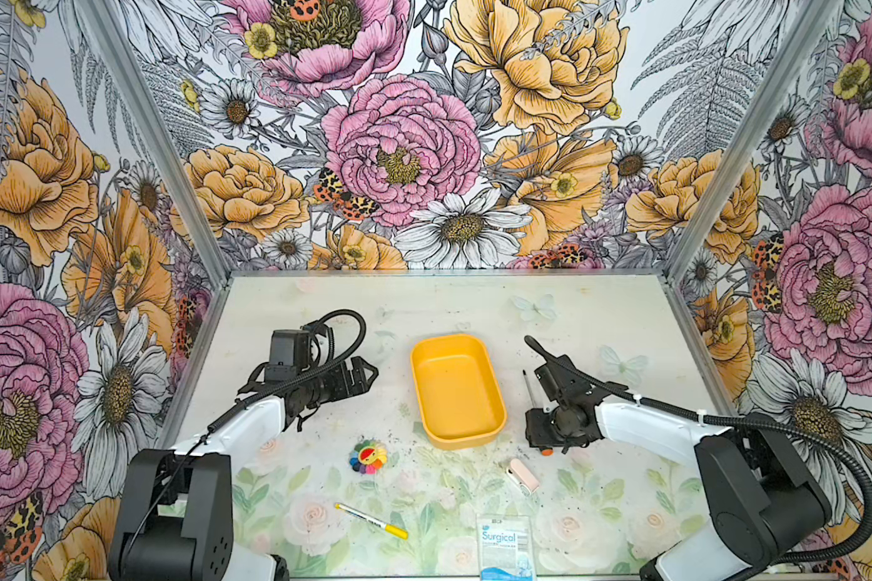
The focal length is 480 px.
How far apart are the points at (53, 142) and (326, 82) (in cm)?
45.7
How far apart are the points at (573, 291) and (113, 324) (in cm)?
100.3
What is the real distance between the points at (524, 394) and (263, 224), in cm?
74.2
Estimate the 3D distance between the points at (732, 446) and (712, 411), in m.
0.601
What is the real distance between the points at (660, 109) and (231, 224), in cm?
98.8
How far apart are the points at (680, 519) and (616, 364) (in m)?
0.338
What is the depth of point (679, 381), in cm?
103.0
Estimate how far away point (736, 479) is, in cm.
46.4
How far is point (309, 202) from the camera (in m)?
1.115
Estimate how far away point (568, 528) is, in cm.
83.8
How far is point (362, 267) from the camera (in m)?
1.276
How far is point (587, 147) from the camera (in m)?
1.012
